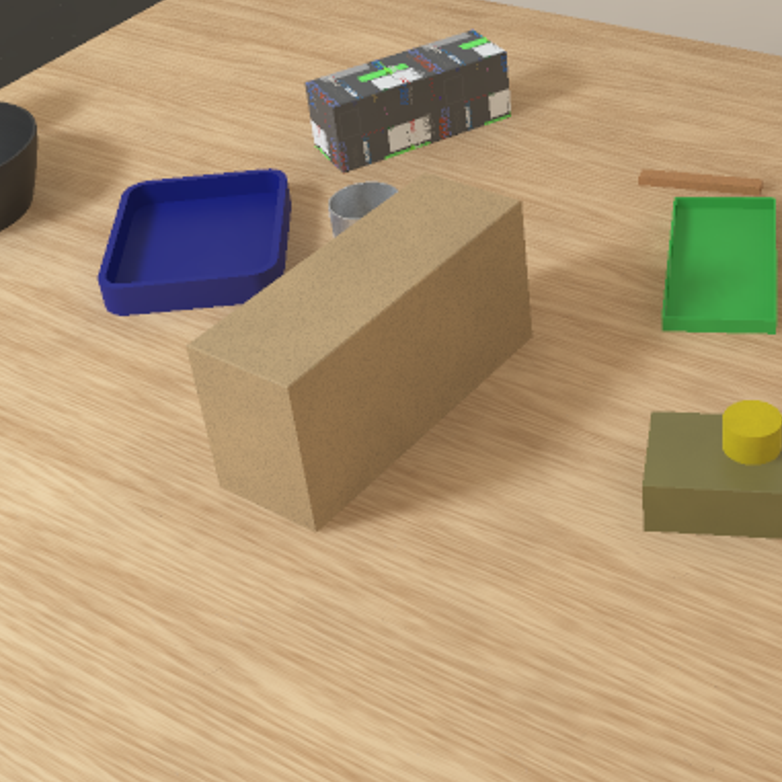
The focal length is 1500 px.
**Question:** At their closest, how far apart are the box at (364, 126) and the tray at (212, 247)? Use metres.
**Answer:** 0.05

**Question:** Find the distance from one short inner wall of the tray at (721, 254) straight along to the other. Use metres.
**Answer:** 0.14

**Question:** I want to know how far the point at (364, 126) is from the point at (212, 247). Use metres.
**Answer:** 0.15

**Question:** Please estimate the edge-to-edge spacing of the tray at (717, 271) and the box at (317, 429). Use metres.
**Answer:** 0.08

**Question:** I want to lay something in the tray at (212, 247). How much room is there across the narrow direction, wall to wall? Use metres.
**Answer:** 0.11

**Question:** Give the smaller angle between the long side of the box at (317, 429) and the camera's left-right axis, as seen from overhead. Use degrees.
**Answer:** 51

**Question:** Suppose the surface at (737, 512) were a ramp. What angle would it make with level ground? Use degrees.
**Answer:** 90

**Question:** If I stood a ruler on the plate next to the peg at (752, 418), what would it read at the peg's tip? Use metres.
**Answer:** 0.02

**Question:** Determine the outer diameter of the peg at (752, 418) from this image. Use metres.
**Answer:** 0.03

